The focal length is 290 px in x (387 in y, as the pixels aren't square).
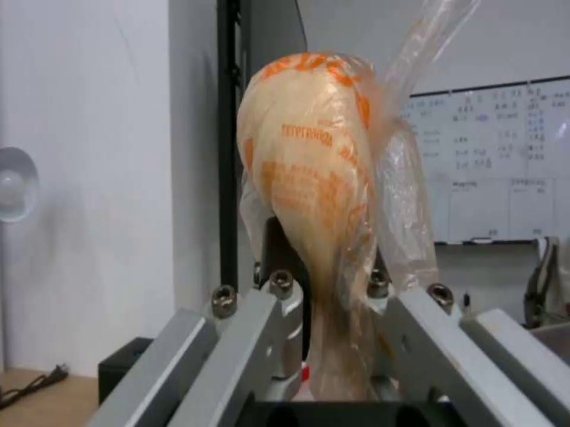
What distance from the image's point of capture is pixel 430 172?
2.493 metres

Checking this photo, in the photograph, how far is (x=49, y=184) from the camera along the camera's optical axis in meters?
0.772

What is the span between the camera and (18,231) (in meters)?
0.793

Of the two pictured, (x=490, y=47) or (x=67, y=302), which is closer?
(x=67, y=302)

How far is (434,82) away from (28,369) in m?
2.896

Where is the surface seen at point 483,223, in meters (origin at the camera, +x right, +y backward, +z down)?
(1.688, -2.442, 0.059)

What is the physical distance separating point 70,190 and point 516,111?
301.3 cm

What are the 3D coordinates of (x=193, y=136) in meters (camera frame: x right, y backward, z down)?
(-0.256, -0.803, -0.163)

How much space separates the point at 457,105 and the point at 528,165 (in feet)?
2.246

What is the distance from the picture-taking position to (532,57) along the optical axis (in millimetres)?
2351

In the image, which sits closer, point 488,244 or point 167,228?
point 167,228

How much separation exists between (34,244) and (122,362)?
16.27 inches

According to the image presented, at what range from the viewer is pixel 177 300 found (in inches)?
29.75

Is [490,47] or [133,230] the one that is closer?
[133,230]

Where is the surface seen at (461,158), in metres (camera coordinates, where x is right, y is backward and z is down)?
(1.502, -2.448, -0.360)

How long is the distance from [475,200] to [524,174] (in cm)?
40.6

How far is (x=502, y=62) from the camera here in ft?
7.865

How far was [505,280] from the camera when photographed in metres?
2.533

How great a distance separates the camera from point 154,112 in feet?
2.339

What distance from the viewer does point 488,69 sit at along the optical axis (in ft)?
7.930

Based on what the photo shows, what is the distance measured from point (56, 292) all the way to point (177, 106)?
0.514 m
